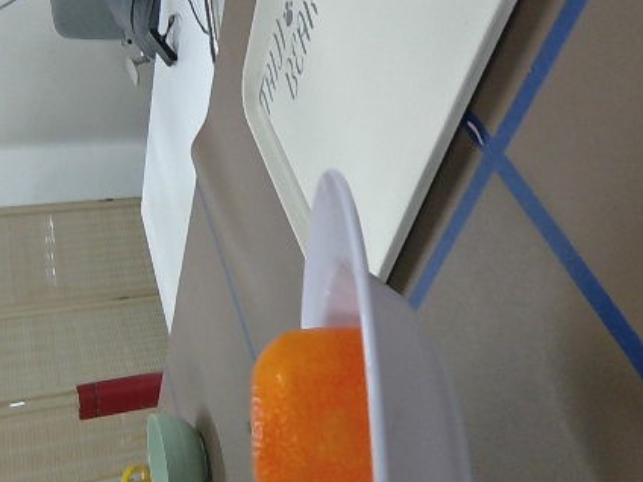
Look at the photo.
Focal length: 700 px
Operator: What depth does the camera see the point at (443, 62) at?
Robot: 34.0 cm.
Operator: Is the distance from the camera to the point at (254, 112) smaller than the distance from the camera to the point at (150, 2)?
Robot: Yep.
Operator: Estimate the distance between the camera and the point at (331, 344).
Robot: 20.9 cm.
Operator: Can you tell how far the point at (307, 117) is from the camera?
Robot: 50.3 cm.
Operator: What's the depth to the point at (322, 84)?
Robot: 47.3 cm.
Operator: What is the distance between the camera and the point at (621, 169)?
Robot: 25.3 cm.
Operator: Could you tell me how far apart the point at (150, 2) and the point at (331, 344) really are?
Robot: 137.4 cm.
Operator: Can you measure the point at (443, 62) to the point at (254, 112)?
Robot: 28.1 cm.
